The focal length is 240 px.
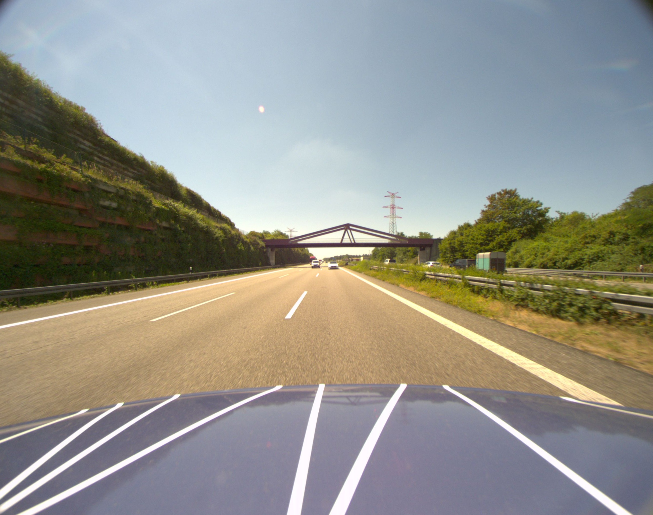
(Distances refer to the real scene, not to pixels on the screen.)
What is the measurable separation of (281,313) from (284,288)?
24.2ft

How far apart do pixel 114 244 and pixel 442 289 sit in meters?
21.9

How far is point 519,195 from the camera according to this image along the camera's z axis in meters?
46.2

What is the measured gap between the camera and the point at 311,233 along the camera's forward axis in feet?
212

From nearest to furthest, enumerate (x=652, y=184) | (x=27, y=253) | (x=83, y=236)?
(x=27, y=253)
(x=83, y=236)
(x=652, y=184)

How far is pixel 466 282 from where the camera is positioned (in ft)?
31.3

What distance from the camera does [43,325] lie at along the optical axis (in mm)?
6911

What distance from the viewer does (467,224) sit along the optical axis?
53025 mm

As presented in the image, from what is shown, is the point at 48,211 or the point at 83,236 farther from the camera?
the point at 83,236

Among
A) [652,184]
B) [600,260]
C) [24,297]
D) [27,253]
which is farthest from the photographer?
[600,260]

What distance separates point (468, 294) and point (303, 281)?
12.7 metres

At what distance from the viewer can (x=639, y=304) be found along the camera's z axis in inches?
176

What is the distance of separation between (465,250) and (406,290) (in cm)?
4347

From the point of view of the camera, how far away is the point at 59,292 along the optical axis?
34.9ft

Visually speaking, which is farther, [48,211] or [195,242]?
[195,242]

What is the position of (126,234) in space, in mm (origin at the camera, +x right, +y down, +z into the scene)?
(-15701, -1753, 18661)

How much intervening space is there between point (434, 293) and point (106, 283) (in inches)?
664

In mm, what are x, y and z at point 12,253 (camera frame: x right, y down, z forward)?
(-15332, -183, 11456)

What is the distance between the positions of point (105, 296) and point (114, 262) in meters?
4.91

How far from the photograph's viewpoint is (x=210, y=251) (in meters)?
31.5

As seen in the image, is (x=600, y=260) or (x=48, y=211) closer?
(x=48, y=211)

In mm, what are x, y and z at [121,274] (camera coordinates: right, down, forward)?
(-14123, 1225, 16307)

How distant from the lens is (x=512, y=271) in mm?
24672
